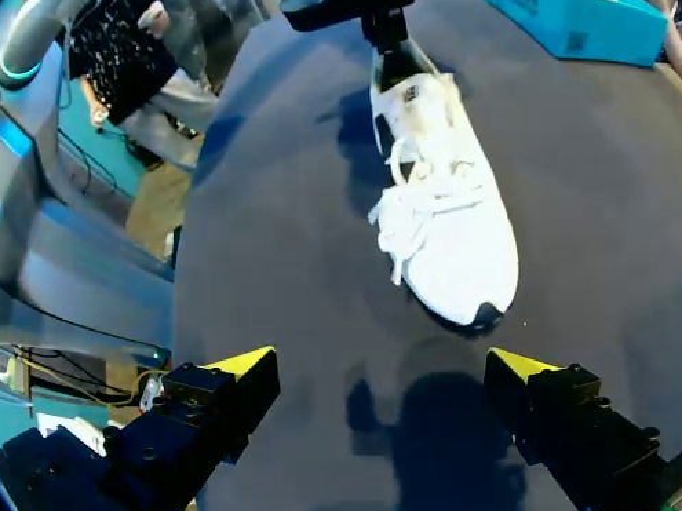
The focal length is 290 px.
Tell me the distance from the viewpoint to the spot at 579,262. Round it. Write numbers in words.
Twenty-one centimetres
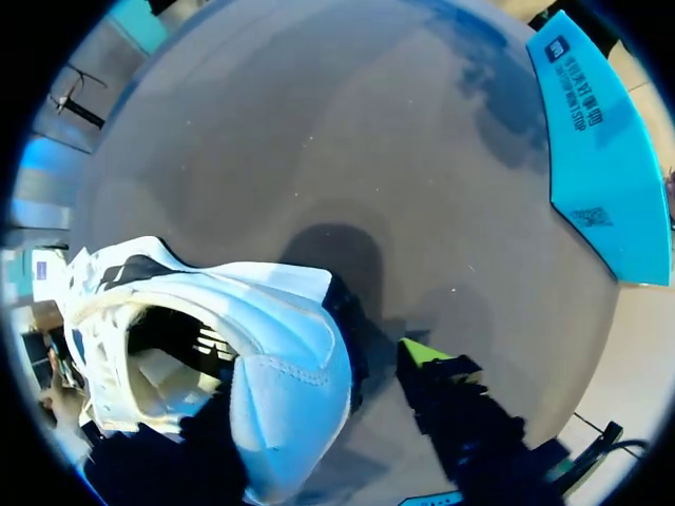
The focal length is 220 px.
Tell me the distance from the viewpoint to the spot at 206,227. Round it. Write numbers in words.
Fourteen centimetres
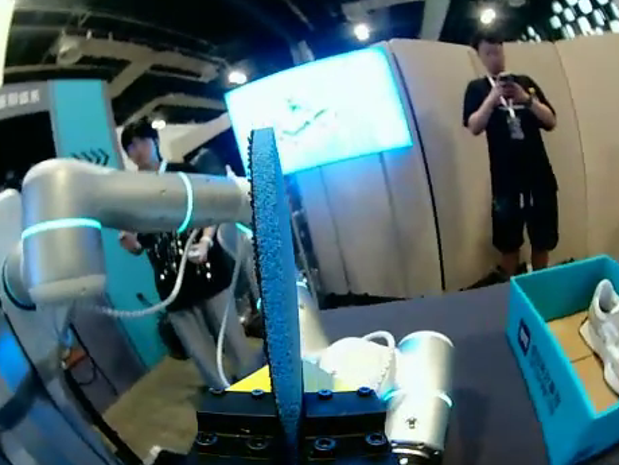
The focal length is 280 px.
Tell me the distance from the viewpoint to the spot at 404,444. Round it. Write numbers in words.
Twenty-five centimetres
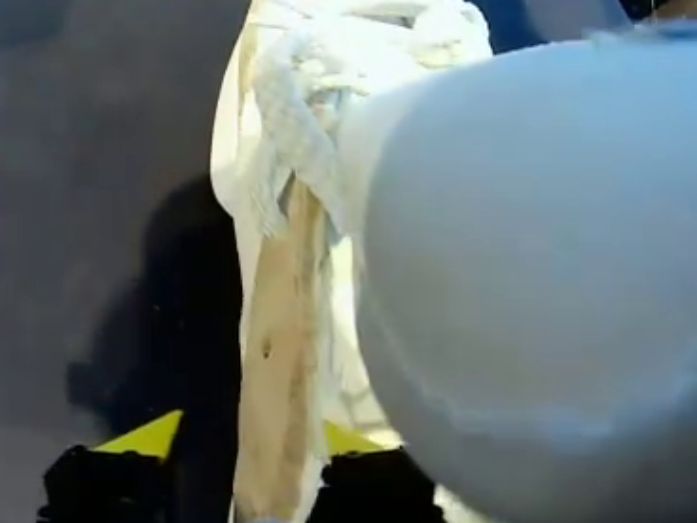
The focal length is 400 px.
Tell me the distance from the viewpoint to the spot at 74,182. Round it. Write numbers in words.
Fourteen centimetres
